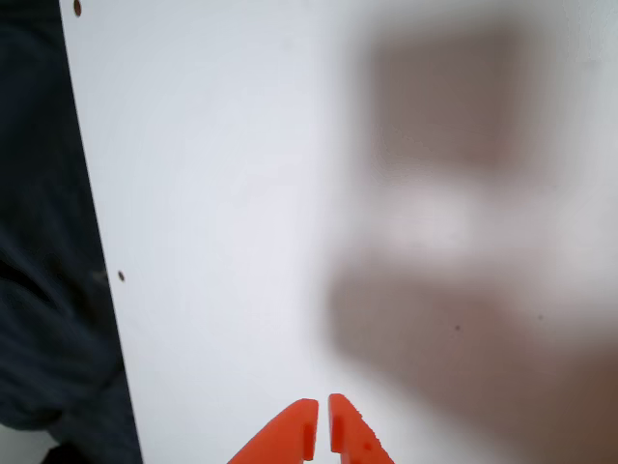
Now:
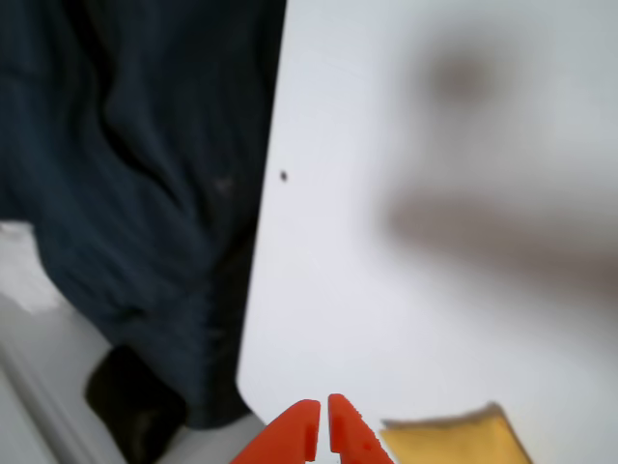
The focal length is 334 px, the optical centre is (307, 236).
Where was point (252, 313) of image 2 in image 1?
[139, 424]
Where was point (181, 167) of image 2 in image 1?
[45, 265]
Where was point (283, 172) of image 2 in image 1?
[120, 273]
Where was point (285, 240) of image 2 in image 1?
[142, 346]
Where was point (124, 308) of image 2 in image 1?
[38, 413]
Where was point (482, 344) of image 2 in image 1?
out of view
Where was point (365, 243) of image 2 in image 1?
[209, 351]
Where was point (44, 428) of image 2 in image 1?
out of view
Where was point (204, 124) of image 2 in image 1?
[61, 216]
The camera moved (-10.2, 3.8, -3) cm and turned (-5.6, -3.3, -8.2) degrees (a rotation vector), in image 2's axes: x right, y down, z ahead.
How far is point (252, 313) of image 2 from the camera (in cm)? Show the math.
Match in image 1: (139, 424)
Lens distortion: small
With the camera's turn undone = (139, 424) rotated by (5.6, 3.3, 8.2) degrees = (148, 357)
Disparity in x = 148 - 252 = -104 px
Pixels from centre = 148 - 307 = -159 px
Depth = (focal length × move right - pixels from centre × move ahead) / disparity = (334 × (-10.2) - (-159) × (-3)) / (-104) = (-3406.8 - 477) / (-104) = -3883.8 / (-104) = 37.3 cm
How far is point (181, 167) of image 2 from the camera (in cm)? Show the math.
Match in image 1: (45, 265)
Lens distortion: small
With the camera's turn undone = (45, 265) rotated by (5.6, 3.3, 8.2) degrees = (75, 197)
Disparity in x = 75 - 181 = -106 px
Pixels from centre = 75 - 307 = -232 px
Depth = (focal length × move right - pixels from centre × move ahead) / disparity = (334 × (-10.2) - (-232) × (-3)) / (-106) = (-3406.8 - 696) / (-106) = -4102.8 / (-106) = 38.7 cm
